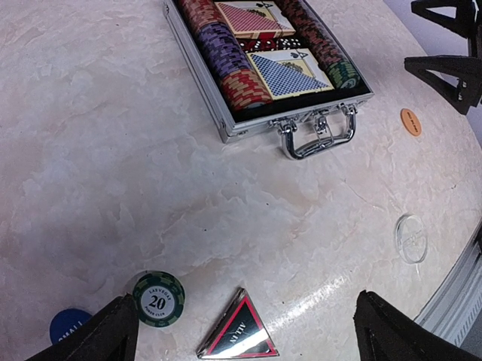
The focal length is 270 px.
[request] How far from the camera would you say the handle is? Tell me briefly.
[reply] Estimated at 10.6 inches.
[request] How far from the camera would you say the green chip located at [158, 293] is? Tell me briefly.
[reply] Estimated at 7.1 inches.
[request] What left-right and up-down translation of the end effector aligns it with the handle, leaving depth alone? Tell me briefly.
[reply] The move is 3.2 inches to the right and 0.1 inches up.
[request] The green chip located at [158, 293] sits on which side of the fingers, left or right? Tell me briefly.
[reply] Left, no doubt.
